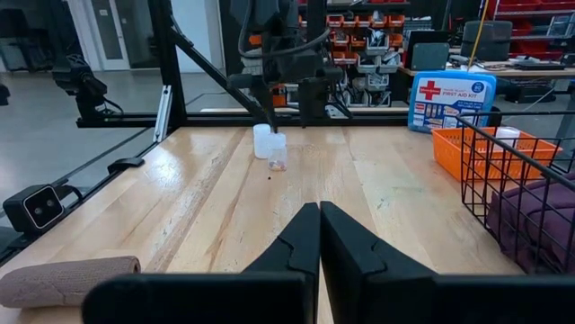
Query: If I'm looking through this camera, how far away is pixel (229,260) in centimeters?
Result: 32.2 cm
Query: What is the distance between pixel (397,47) and pixel (280,20), measured point to point in centimeters?
Result: 230.3 cm
Query: Estimate the distance between the camera and pixel (235,117). Measure in centimeters.
Result: 78.0 cm
Query: Please compare pixel (397,47) and pixel (333,218) and say which is nearer to the camera.
Result: pixel (333,218)
Query: Is pixel (396,94) less than 380 cm out from the lens?
Result: yep
Query: Can you measure pixel (333,218) to pixel (229,260) in centimeters?
Result: 26.3 cm
Query: Between pixel (450,147) and pixel (396,94), what's the distance in centimeters?
Result: 225.7 cm
